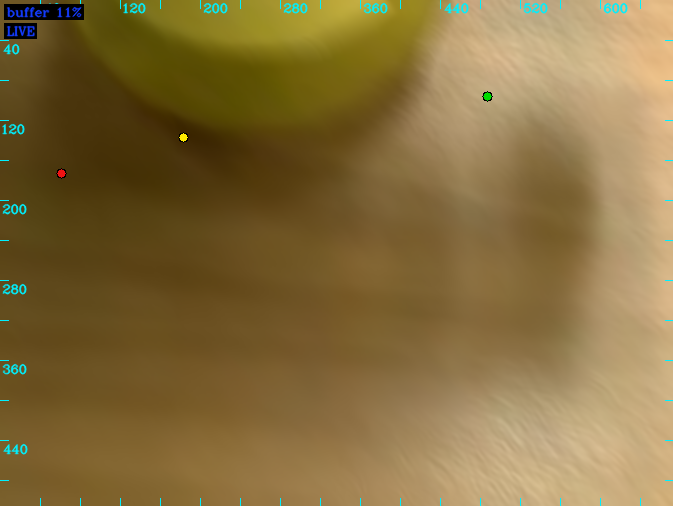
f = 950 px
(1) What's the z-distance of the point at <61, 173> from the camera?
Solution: The camera sees the point at <61, 173> at a depth of 123 millimeters.
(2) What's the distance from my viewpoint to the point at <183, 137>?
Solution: The estimated depth of the point at <183, 137> from the camera is 125 millimeters.
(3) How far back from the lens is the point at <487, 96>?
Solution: The point at <487, 96> sits 128 millimeters from the camera.
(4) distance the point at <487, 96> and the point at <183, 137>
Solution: The point at <487, 96> and the point at <183, 137> are 40 millimeters apart.
